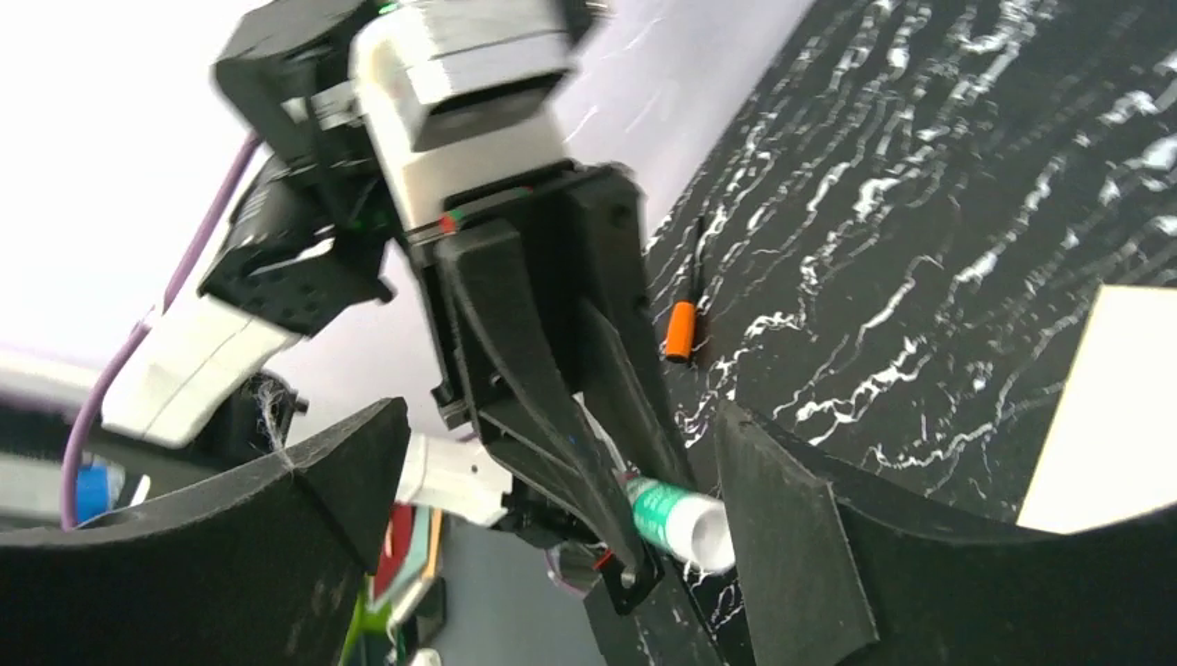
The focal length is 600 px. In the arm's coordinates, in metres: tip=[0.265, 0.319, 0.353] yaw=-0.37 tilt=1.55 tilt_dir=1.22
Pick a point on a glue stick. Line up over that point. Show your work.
Glue stick: at (680, 516)
Where the gripper would land: (1084, 609)
Error right in the image ≈ -0.011 m
Error up in the image ≈ -0.012 m, ignoring height (the point only appears above the landing spot because of the viewpoint)
Image right, in the arm's axes = (cos(yaw), sin(yaw)) = (cos(-0.37), sin(-0.37)) = (0.932, -0.362)
Image up, in the arm's axes = (-sin(yaw), cos(yaw)) = (0.362, 0.932)
Move = error right · image right + error up · image up = -0.011 · (0.932, -0.362) + (-0.012) · (0.362, 0.932) = (-0.015, -0.007) m
New position = tip + move = (0.265, 0.319) + (-0.015, -0.007) = (0.250, 0.312) m
Distance to move = √((-0.015)² + (-0.007)²) = 0.017 m
Lined up to begin with (within 0.02 m)? 0.017 < 0.02, so yes
